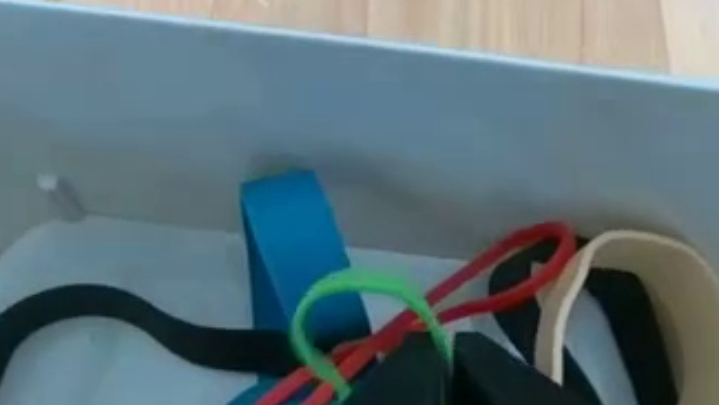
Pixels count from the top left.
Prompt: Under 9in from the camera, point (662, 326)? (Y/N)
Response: Y

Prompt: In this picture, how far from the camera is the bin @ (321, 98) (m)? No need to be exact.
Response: Close to 0.13m.

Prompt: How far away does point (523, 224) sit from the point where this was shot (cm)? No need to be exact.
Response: Depth: 17cm.

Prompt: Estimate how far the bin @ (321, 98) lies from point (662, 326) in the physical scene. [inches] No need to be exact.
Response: approx 4in

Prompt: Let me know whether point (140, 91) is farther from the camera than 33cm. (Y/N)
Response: N

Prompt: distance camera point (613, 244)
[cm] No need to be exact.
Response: It's 16cm away.

